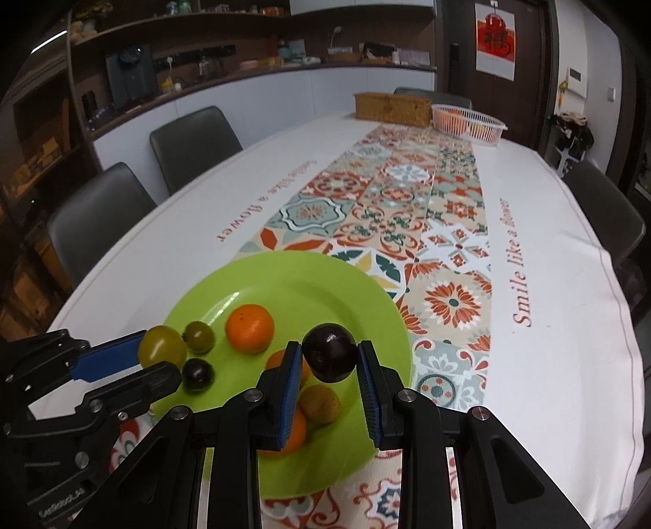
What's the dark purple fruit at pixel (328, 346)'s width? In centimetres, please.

2.5 centimetres.

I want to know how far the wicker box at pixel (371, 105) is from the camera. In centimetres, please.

68.5 centimetres.

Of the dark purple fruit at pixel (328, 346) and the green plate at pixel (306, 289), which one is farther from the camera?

The green plate.

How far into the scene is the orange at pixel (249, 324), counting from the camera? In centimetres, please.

17.8 centimetres.

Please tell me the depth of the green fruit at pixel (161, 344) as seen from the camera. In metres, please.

0.104 metres.

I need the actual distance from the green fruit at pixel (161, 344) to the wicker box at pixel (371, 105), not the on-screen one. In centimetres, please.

87.7 centimetres.

